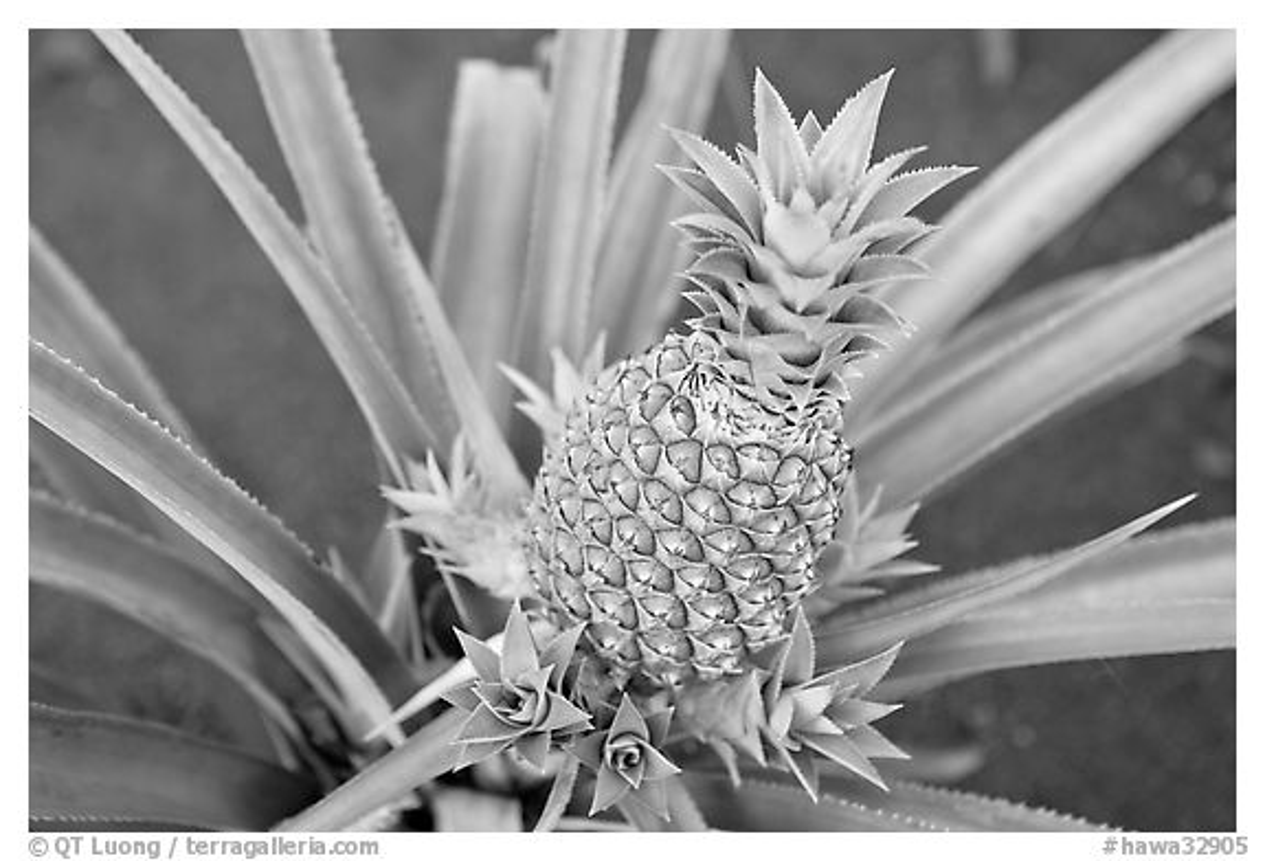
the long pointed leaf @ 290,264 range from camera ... 0.991 m.
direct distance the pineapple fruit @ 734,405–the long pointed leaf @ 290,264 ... 0.240 m.
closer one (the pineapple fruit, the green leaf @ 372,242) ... The pineapple fruit.
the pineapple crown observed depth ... 0.852 m.
